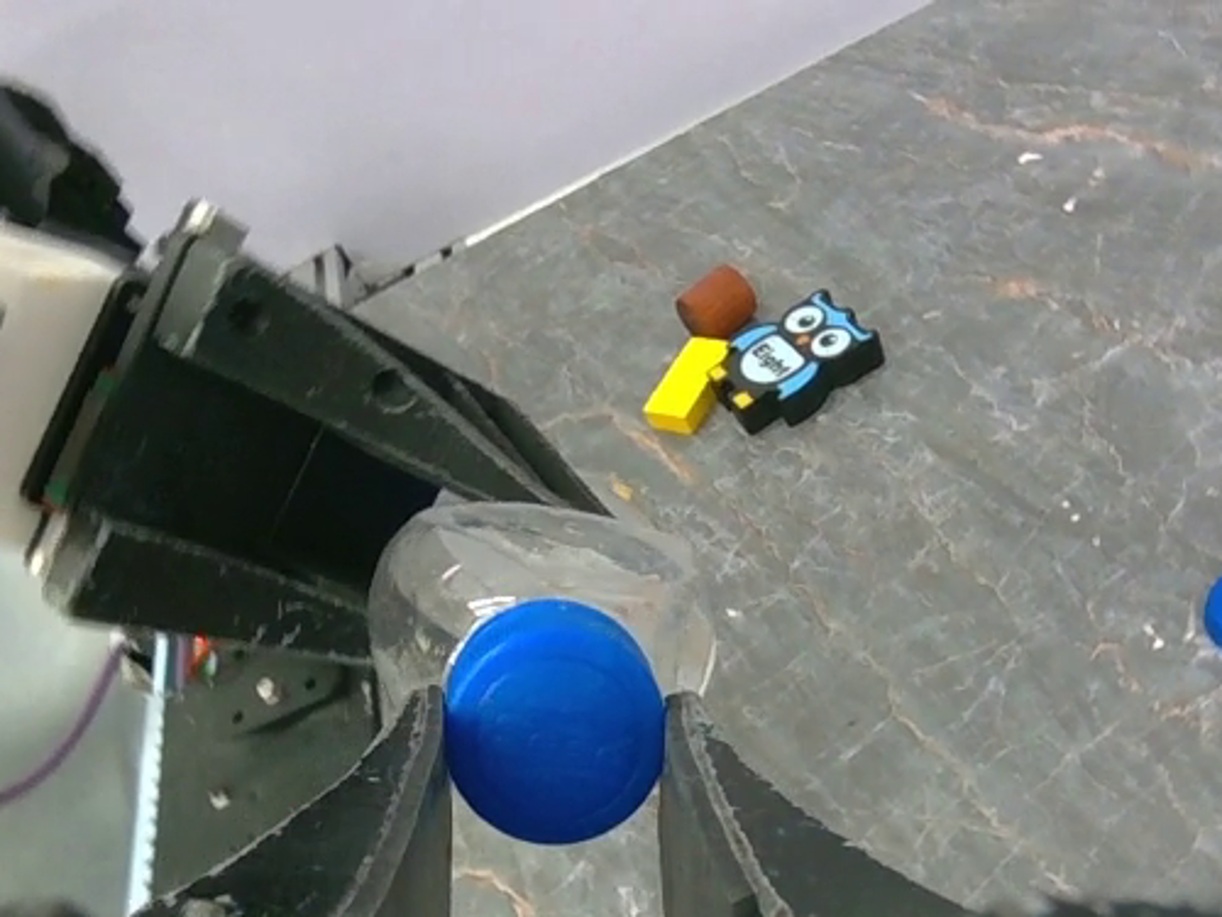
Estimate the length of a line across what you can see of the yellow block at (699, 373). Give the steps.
Physical size ≈ 5.3 cm
Edge pixels: (662, 429), (722, 340)
Size in the image = √((722 - 662)² + (429 - 340)²) = 107 px
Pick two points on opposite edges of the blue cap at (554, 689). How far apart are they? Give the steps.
Physical size ≈ 3.1 cm
Edge pixels: (554, 600), (554, 842)
Size in the image = 842 - 600 = 242 px
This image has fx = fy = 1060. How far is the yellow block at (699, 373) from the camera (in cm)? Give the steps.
Depth = focal length × physical size / size in the image = 1060 × 5.3 / 107 = 52.5 cm
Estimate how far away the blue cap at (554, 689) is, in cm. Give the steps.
Depth = focal length × physical size / size in the image = 1060 × 3.1 / 242 = 13.6 cm
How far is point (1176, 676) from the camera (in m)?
0.339
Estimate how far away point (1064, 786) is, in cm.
33.4
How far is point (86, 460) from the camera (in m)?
0.198
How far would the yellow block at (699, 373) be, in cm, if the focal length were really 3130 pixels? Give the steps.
Depth = focal length × physical size / size in the image = 3130 × 5.3 / 107 = 155.0 cm
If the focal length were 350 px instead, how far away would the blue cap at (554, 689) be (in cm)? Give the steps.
Depth = focal length × physical size / size in the image = 350 × 3.1 / 242 = 4.5 cm
